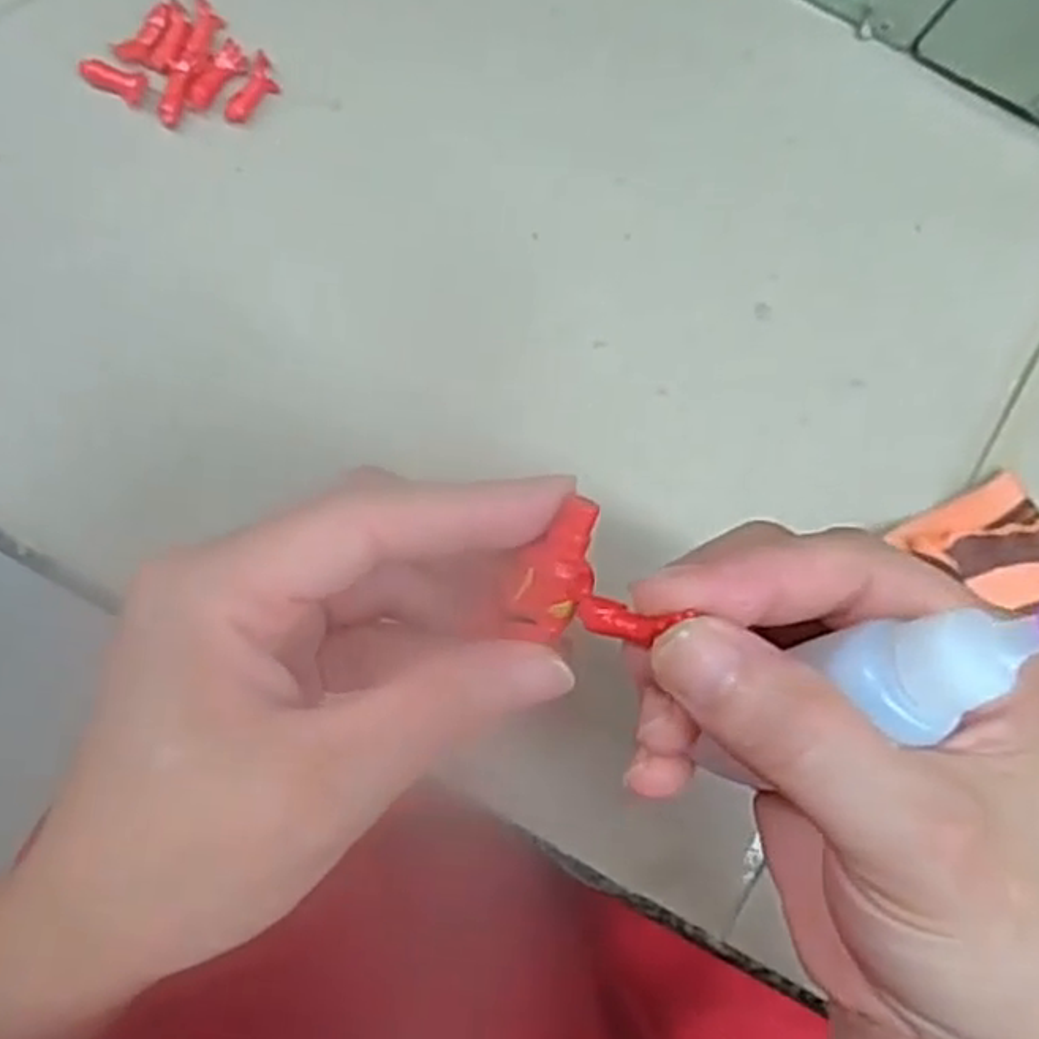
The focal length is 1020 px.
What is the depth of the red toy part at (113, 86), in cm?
31.2
